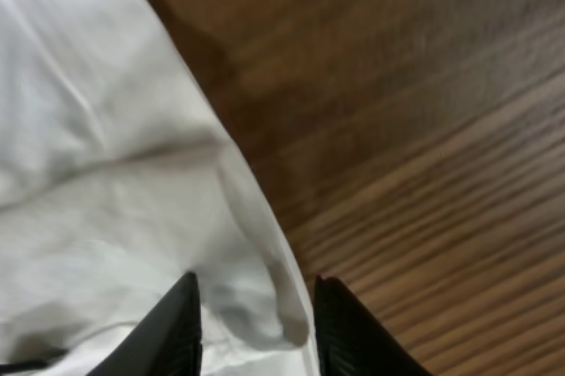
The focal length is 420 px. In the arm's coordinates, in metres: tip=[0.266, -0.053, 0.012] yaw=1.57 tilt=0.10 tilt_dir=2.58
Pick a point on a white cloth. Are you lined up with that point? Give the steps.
White cloth: pixel (55, 186)
Spot straight below the gripper: (263, 242)
Offset right in the picture ~ -0.053 m
Offset up in the picture ~ 0.017 m
Picture right, in the arm's axes = (cos(yaw), sin(yaw)) = (cos(1.57), sin(1.57)) = (0.001, 1.000)
Picture up, in the arm's axes = (-sin(yaw), cos(yaw)) = (-1.000, 0.001)
Move = offset right * picture right + offset up * picture up = -0.053 * (0.001, 1.000) + 0.017 * (-1.000, 0.001) = (-0.017, -0.053) m
Target = tip + move = (0.266, -0.053) + (-0.017, -0.053) = (0.249, -0.106) m
Length of the move = sqrt((-0.017)**2 + (-0.053)**2) = 0.056 m
Lined up (within 0.02 m)? 0.056 >= 0.02, so no
